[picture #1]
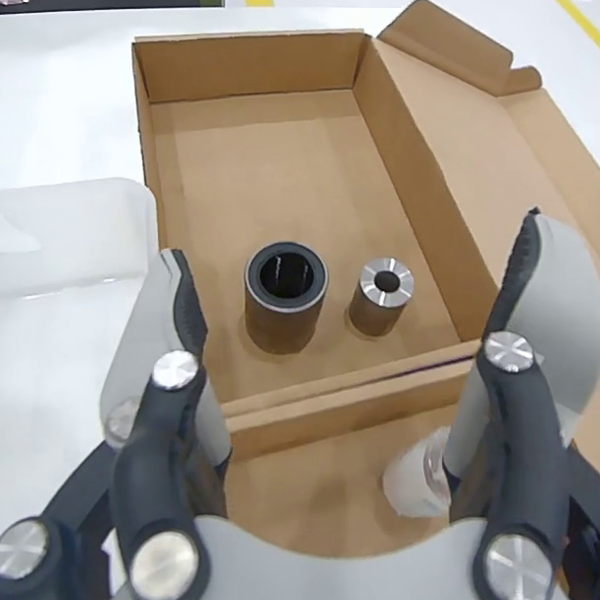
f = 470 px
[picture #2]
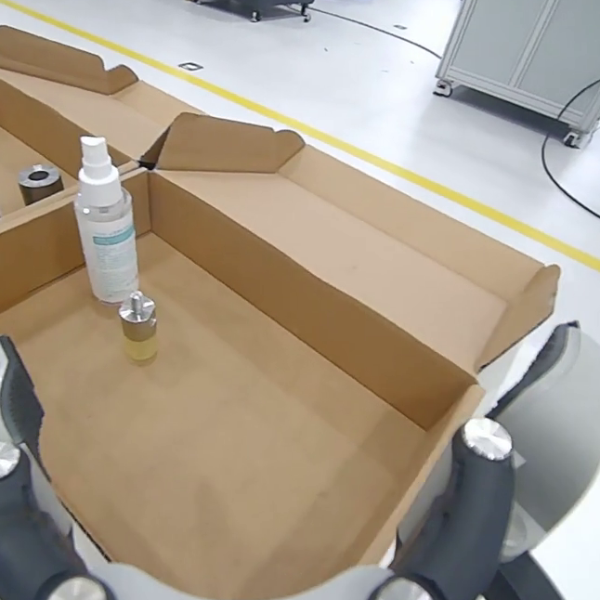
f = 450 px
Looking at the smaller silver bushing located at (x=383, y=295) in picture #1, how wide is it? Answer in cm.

around 3.7 centimetres

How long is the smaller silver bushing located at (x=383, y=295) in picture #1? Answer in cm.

around 6.2 centimetres

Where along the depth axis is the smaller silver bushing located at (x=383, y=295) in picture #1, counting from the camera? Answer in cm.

around 32.0 centimetres

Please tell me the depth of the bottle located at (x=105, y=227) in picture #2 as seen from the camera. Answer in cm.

around 31.6 centimetres

